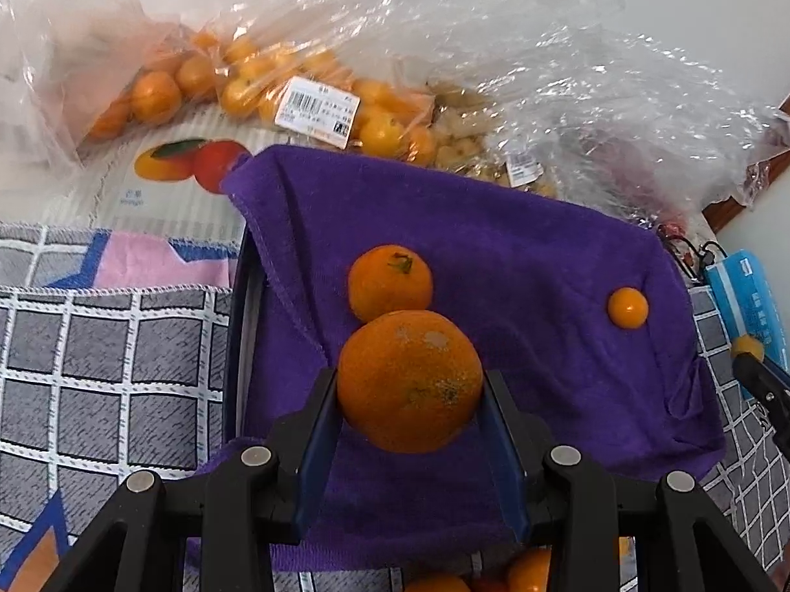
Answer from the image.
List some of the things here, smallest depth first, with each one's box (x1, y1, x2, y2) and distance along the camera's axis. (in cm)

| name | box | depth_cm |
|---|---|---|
| red fruit | [193, 140, 248, 195] | 23.1 |
| purple cloth | [223, 146, 725, 571] | 26.1 |

